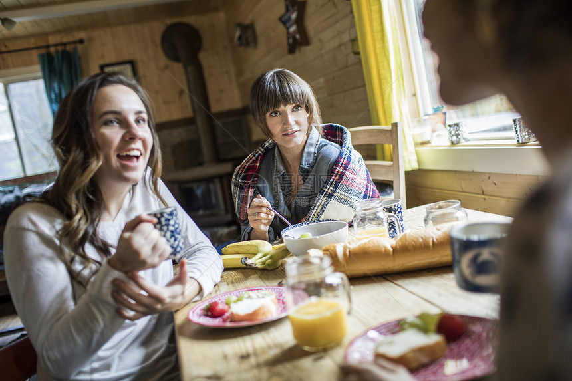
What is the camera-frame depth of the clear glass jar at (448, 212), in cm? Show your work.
Edge pixels: (423, 220), (466, 213)
Actual size parallel to the image plane ≈ 9.0 cm
Apparent size = √((466 − 423)² + (220 − 213)²) = 44 px
Focal length ≈ 450 px
Depth = focal length × actual size ÷ apparent size = 450 × 9.0 ÷ 44 = 92.0 cm
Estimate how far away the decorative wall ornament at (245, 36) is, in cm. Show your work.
Edge pixels: (245, 23), (245, 47)
Actual size parallel to the image plane ≈ 23.9 cm
Apparent size = 47 − 23 = 24 px
Depth = focal length × actual size ÷ apparent size = 450 × 23.9 ÷ 24 = 448.1 cm
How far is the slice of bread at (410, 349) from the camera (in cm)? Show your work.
Edge pixels: (377, 342), (443, 355)
Actual size parallel to the image plane ≈ 7.8 cm
Apparent size = √((443 − 377)² + (355 − 342)²) = 67 px
Depth = focal length × actual size ÷ apparent size = 450 × 7.8 ÷ 67 = 52.4 cm
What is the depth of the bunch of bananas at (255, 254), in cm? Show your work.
Edge pixels: (221, 252), (290, 253)
Actual size parallel to the image plane ≈ 16.9 cm
Apparent size = √((290 − 221)² + (253 − 252)²) = 69 px
Depth = focal length × actual size ÷ apparent size = 450 × 16.9 ÷ 69 = 110.2 cm
